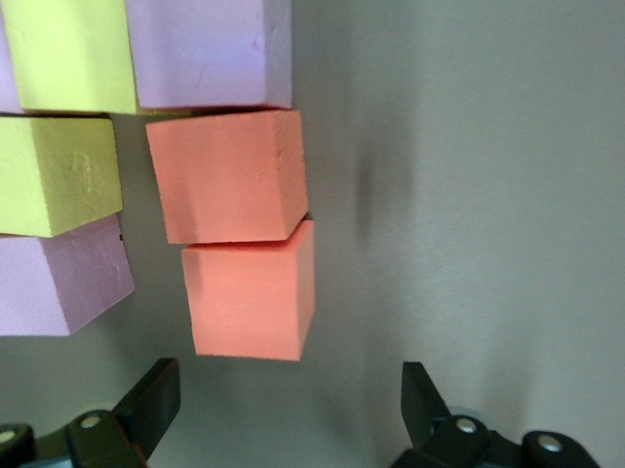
How far ahead, along the approach direction, is the purple block at (62,280) from the gripper fingers, in cm?
Answer: 4.6 centimetres.
Work out how far the gripper fingertips are from the orange block at (250,290). Measure in cm.
Answer: 4.9 centimetres.
how far r the fingers from the green block at (60,173)
Measure in cm.
Answer: 16.0 centimetres.
Where does the purple block at (62,280) sit, left or right, with respect to the gripper?
Answer: Left.
